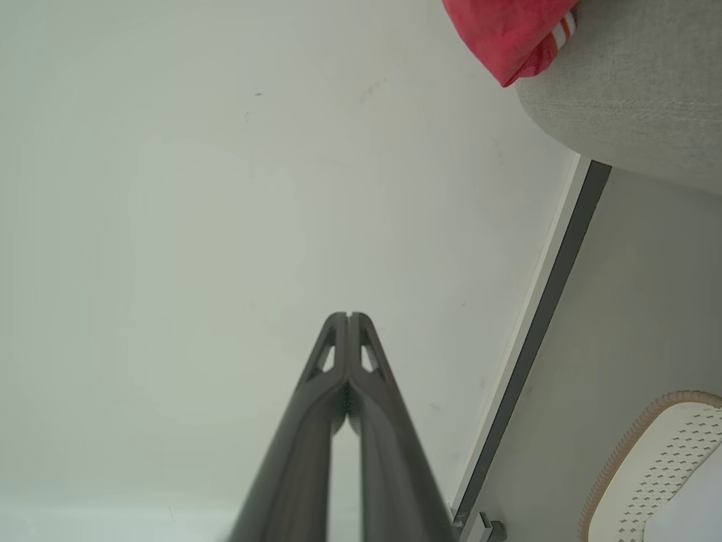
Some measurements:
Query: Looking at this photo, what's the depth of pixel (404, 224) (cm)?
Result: It's about 66.3 centimetres away.
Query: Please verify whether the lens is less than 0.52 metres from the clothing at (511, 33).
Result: Yes.
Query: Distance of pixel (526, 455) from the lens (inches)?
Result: Close to 32.0 inches.
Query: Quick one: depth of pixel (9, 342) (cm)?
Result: About 67.5 centimetres.
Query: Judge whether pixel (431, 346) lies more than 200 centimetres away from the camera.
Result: No.
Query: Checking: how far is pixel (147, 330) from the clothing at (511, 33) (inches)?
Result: Somewhere around 29.2 inches.
